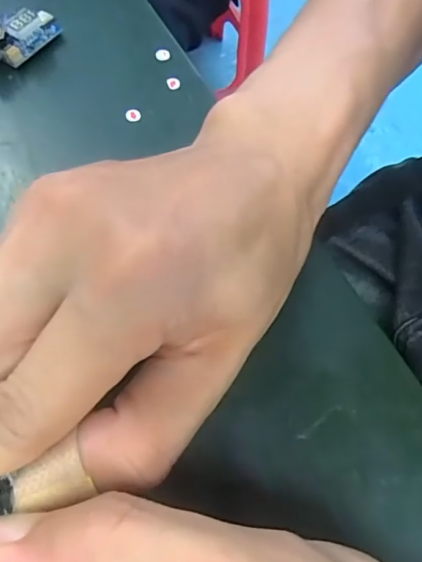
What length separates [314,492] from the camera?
148mm

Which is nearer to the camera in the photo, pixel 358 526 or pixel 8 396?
pixel 8 396

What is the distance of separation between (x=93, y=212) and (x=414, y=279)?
0.946 ft

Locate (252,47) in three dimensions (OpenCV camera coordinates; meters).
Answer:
(0.083, -0.475, 0.975)

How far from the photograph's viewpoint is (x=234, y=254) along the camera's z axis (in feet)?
0.349

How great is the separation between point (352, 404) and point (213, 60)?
1.225 meters

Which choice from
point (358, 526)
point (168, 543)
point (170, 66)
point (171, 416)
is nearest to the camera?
point (168, 543)

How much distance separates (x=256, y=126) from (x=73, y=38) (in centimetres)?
11.3

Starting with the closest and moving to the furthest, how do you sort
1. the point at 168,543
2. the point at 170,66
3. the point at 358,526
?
the point at 168,543
the point at 358,526
the point at 170,66

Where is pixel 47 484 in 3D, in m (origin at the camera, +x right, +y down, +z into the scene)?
(-0.035, 0.044, 0.099)

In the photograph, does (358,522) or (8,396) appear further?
(358,522)

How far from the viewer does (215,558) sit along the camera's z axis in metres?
0.082

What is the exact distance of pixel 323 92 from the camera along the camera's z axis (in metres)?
0.166

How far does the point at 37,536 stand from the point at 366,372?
0.116 m

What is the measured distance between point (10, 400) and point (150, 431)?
30 millimetres

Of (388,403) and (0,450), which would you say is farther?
(388,403)

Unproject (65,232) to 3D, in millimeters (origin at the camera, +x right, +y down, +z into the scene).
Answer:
(-30, -10, 95)

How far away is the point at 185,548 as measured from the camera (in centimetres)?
8.3

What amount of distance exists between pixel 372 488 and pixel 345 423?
0.020 m

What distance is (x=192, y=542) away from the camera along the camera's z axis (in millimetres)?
83

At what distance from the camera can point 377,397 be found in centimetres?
16.0

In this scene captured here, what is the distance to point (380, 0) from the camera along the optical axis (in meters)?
0.191

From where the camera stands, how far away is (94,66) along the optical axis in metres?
0.210
